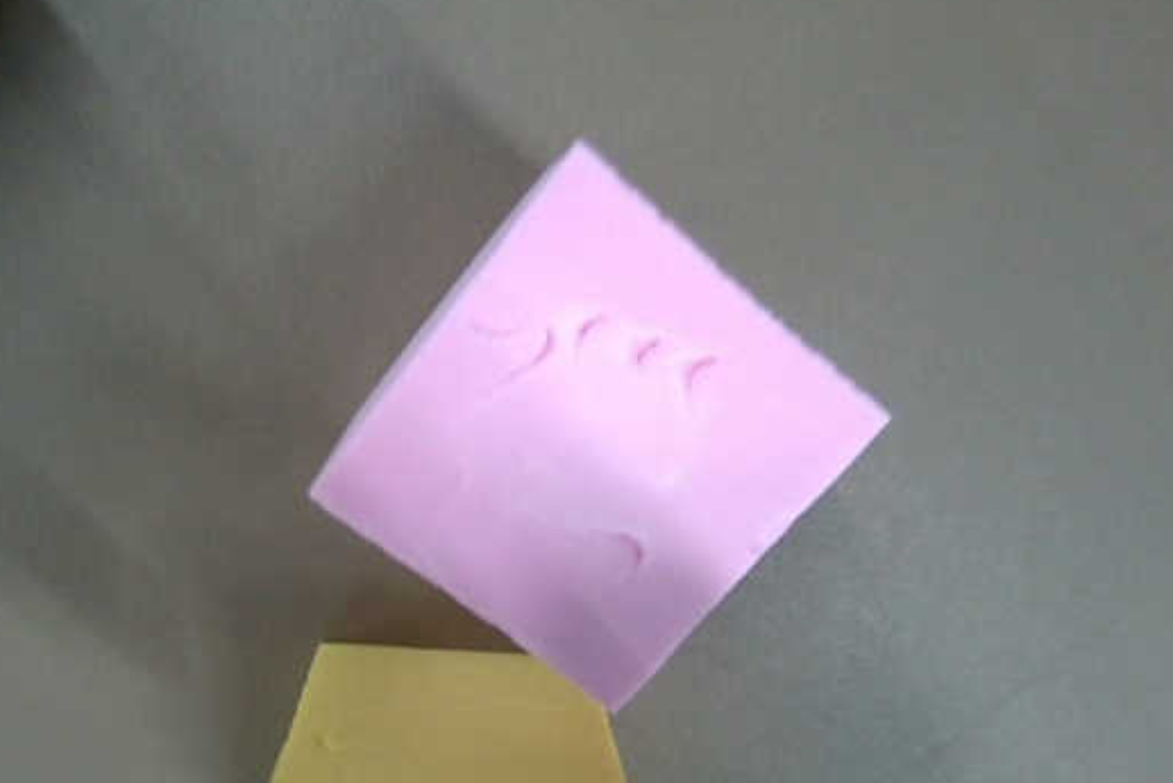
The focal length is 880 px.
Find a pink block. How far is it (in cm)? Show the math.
Pixel: (597, 432)
Opposite edges: (452, 594), (731, 281)
Apparent size = sqrt((731 - 452)^2 + (594 - 281)^2) = 419 px
Real size: about 6.0 cm
Distance = focal length * real size / apparent size = 880 * 6.0 / 419 = 12.6 cm
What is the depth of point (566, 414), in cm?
12.4
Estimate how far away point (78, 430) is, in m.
0.18
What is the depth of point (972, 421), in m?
0.19
